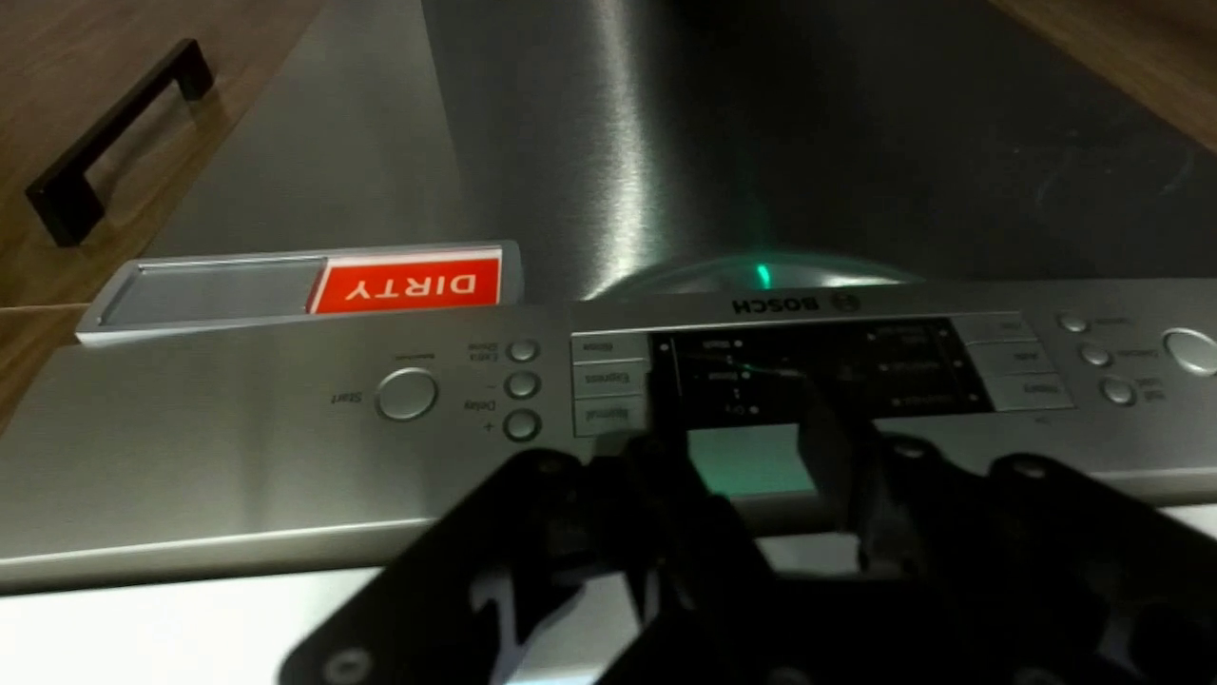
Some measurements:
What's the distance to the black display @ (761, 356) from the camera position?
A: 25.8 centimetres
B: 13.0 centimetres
A: 25.8 centimetres
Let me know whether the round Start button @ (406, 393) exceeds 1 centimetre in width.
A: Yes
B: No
A: Yes
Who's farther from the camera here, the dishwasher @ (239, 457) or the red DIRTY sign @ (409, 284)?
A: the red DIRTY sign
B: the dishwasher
A: the red DIRTY sign
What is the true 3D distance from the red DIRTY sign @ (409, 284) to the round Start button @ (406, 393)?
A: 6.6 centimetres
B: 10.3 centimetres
A: 6.6 centimetres
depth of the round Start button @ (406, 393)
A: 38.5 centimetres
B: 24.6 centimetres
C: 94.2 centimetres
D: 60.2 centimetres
B: 24.6 centimetres
